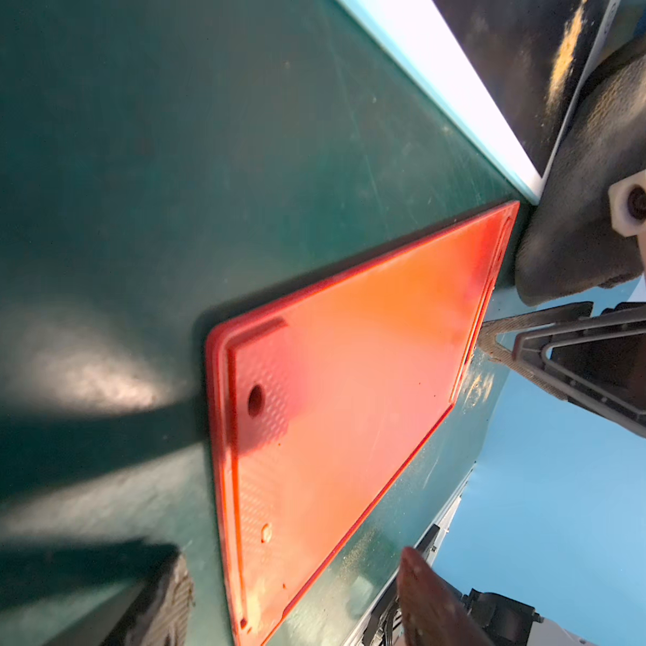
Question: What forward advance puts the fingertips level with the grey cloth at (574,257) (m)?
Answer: 0.187 meters.

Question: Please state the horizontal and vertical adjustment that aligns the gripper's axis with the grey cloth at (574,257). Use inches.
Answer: Right: 7.6 inches; up: 1.0 inches.

